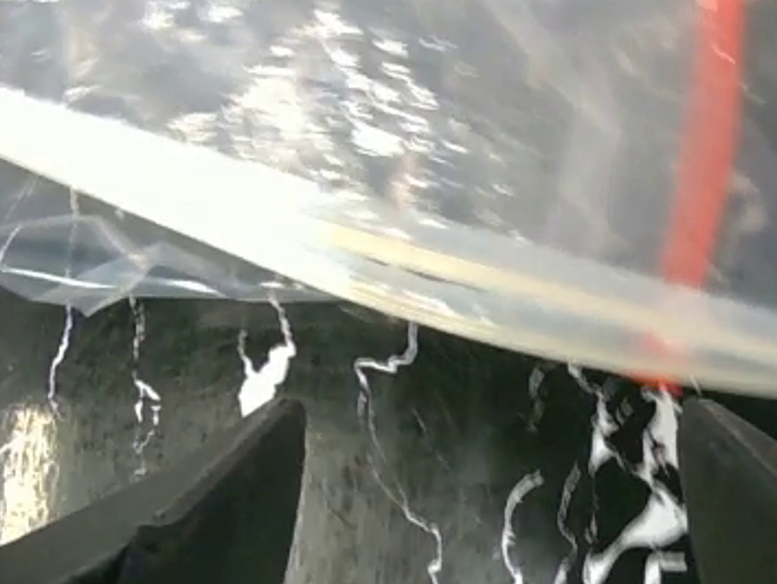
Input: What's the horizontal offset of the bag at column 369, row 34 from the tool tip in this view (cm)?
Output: 2.8 cm to the left.
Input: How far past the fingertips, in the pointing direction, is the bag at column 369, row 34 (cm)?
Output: 9.7 cm.
